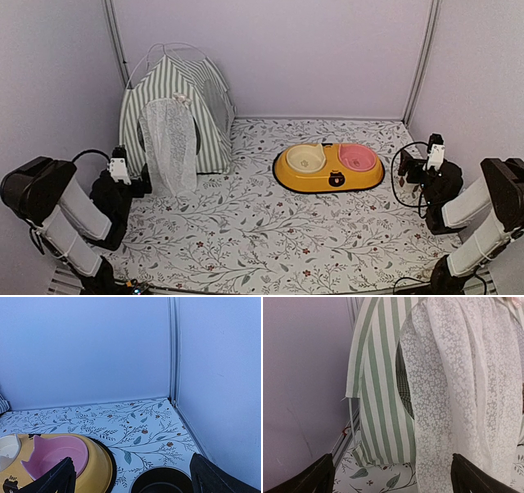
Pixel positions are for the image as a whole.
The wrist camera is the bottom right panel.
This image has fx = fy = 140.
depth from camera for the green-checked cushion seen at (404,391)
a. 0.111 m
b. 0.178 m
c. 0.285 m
b
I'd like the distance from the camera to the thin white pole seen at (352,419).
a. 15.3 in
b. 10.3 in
a
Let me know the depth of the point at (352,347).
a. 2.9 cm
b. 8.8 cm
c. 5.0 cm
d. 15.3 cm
d
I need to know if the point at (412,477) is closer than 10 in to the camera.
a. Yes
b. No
a
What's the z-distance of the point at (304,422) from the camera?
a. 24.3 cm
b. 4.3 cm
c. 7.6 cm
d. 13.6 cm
a
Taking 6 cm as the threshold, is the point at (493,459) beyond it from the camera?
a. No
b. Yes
b
